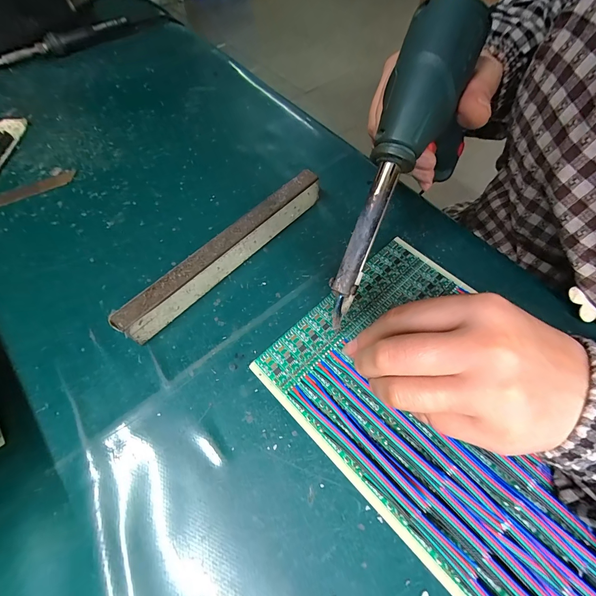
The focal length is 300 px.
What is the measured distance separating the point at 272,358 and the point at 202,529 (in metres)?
0.105

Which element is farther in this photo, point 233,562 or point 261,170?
point 261,170

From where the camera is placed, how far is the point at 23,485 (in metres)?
0.176

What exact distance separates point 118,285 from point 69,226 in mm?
92

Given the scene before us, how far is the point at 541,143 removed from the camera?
0.205 metres

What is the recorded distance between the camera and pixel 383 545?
164 millimetres

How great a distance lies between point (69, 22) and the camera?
422 millimetres

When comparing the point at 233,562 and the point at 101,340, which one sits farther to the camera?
the point at 101,340

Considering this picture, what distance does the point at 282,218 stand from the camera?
0.261 meters

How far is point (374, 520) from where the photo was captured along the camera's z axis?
0.169 m

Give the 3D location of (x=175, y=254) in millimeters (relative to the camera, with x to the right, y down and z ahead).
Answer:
(-108, -38, 262)

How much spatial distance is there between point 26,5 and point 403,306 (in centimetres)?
58.9

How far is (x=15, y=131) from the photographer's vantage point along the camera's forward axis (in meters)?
0.339

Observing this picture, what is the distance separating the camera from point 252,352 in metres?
0.218

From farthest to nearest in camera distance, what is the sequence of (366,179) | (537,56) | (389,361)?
(366,179) → (537,56) → (389,361)

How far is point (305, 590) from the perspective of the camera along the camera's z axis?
0.509 ft

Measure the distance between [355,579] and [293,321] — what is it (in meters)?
0.153

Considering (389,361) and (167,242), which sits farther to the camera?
(167,242)

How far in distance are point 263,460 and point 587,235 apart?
25.1 cm

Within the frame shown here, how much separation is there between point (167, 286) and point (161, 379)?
0.215 feet

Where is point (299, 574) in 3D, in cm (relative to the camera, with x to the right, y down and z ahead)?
(0.0, 14.7, 15.9)

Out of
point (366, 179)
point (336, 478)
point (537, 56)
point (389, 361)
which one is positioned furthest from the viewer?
point (366, 179)

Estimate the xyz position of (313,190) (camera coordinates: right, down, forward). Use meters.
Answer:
(0.013, -0.095, 0.271)
